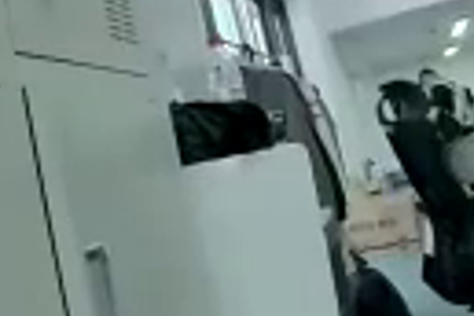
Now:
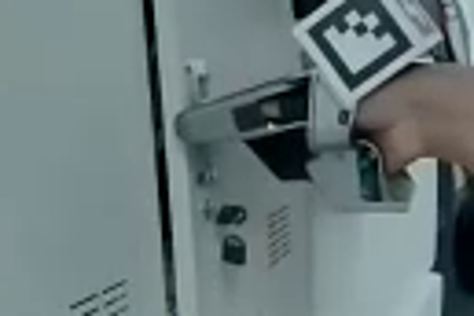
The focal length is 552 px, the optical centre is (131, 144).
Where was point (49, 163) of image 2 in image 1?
out of view
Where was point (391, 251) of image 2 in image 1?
out of view
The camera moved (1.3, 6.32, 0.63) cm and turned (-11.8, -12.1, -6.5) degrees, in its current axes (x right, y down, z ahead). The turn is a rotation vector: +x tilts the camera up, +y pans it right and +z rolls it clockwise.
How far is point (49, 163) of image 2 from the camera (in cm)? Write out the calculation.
Match in image 1: out of view, so can't triangulate
Depth by eye ~ 38.8 cm
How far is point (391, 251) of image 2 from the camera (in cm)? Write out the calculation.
Match in image 1: out of view, so can't triangulate
Depth by eye ~ 89.2 cm
